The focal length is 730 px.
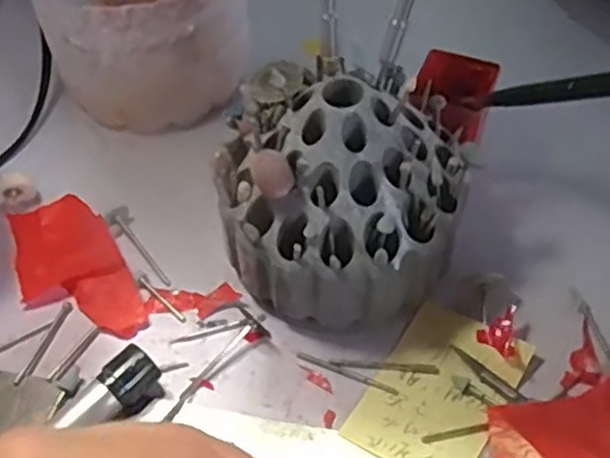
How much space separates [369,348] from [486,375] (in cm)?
4.9

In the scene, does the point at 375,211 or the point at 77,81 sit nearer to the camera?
the point at 375,211

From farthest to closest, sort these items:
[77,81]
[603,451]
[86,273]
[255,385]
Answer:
[77,81], [86,273], [255,385], [603,451]

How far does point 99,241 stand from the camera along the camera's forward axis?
0.34 meters

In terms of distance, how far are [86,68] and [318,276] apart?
16.7cm

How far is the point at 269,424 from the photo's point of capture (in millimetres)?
287

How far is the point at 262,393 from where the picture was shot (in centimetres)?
29.9

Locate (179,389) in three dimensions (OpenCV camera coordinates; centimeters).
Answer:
(-5.3, 6.7, 30.0)

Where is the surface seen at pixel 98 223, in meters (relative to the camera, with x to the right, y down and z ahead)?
(-0.098, -0.002, 0.348)

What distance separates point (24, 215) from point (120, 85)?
0.256 ft

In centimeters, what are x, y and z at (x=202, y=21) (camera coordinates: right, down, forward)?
(-4.8, -9.5, 35.9)

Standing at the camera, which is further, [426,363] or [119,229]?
[119,229]

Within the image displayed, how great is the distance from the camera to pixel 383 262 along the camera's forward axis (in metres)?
0.28

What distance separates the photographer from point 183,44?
1.168 ft

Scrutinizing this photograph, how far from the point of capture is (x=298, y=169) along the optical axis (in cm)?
27.7

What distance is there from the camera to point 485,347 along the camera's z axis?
1.006ft

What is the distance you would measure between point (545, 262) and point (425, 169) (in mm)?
85

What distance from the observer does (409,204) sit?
28.4cm

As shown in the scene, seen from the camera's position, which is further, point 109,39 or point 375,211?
point 109,39

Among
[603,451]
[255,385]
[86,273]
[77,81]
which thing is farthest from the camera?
[77,81]

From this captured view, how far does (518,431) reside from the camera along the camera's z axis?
10.96 inches

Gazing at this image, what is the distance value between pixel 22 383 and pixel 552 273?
23.6 cm

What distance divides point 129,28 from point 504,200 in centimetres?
18.8
